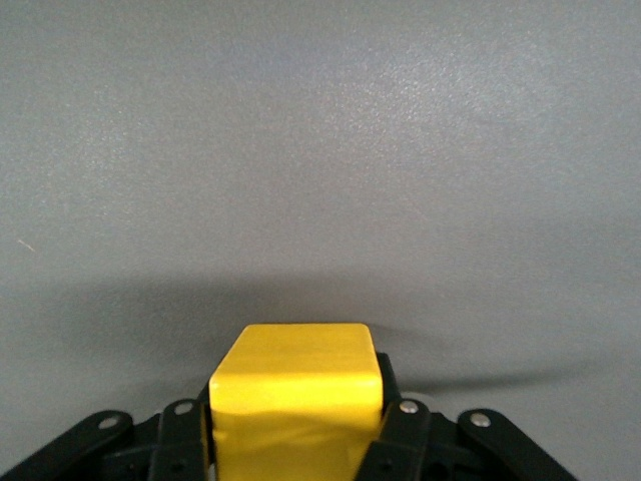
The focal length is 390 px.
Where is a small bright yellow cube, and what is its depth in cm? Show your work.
Position in the image: (296, 388)
Opposite edges: (210, 402), (382, 402)
Size in the image = 382 - 210 = 172 px
True size ≈ 4.6 cm
Distance from the camera = focal length * true size / size in the image = 390 * 4.6 / 172 = 10.4 cm
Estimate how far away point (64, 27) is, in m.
0.14
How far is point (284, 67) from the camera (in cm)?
14.4
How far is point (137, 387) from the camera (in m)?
0.15
